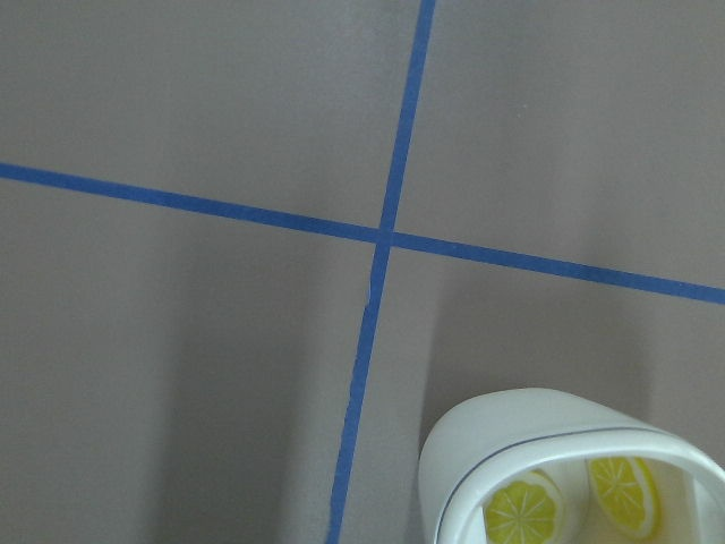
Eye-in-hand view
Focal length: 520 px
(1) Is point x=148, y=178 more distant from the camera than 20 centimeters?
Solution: Yep
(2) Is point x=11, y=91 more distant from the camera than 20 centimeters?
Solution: Yep
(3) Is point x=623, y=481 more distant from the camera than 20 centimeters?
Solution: Yep
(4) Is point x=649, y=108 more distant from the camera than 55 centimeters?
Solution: Nope
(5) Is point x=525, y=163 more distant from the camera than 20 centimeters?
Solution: Yep
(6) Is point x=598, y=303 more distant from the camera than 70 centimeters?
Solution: Nope
